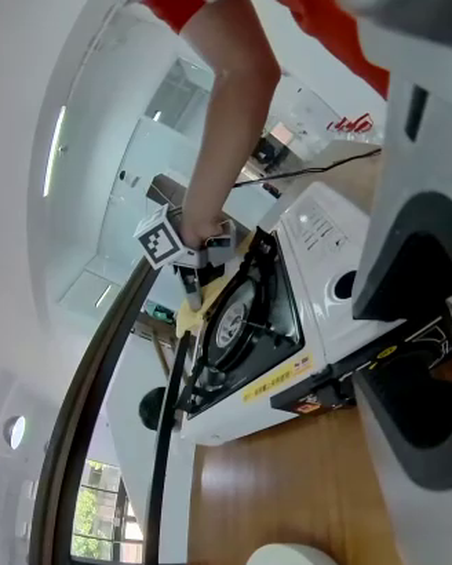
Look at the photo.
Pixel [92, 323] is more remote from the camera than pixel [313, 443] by 302.6 centimeters.
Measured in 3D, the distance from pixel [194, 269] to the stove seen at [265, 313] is 21.2 centimeters.
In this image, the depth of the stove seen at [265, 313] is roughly 21.0 centimeters.
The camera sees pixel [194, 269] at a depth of 39.1 centimeters.
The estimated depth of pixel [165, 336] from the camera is 239.4 centimeters.
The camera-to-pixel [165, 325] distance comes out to 246.4 centimeters.
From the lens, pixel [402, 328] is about 8.6 centimeters away.
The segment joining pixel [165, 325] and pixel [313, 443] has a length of 248.3 centimeters.
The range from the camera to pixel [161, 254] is 35.4 centimeters.
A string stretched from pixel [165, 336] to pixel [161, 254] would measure 223.2 centimeters.
